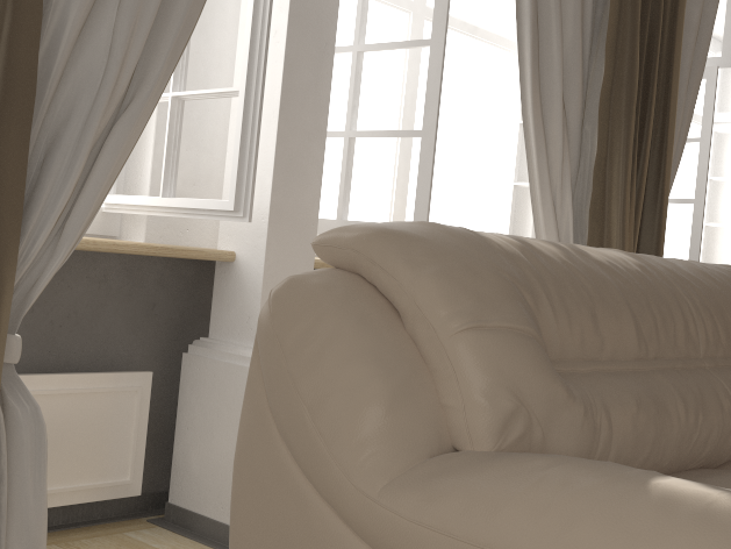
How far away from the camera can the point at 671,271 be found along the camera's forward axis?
243 centimetres

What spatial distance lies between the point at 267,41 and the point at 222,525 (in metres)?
1.30

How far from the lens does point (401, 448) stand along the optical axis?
1582 millimetres

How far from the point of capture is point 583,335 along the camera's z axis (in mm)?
1921

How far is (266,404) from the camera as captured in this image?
176cm

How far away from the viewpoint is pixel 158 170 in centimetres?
298

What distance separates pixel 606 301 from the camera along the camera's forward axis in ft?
6.63

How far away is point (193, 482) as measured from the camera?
2906mm

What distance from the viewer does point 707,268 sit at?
2690 millimetres

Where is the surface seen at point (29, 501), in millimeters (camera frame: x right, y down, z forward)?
(-626, 423, 1907)

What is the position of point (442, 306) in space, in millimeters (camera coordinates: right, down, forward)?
(123, 51, 1670)

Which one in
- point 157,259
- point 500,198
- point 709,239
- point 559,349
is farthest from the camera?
point 709,239

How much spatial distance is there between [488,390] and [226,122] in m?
1.79

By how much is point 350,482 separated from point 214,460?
136cm

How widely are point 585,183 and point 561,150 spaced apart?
276 millimetres

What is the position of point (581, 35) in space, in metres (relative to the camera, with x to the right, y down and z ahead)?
(0.68, -0.76, 3.28)

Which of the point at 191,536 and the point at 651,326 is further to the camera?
the point at 191,536

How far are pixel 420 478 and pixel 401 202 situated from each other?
2564 millimetres

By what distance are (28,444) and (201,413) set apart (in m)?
1.02

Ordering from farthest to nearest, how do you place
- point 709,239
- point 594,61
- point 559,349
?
point 709,239
point 594,61
point 559,349

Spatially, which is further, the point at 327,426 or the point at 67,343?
the point at 67,343

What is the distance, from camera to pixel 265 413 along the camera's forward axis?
1752mm

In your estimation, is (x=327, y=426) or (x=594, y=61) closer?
(x=327, y=426)
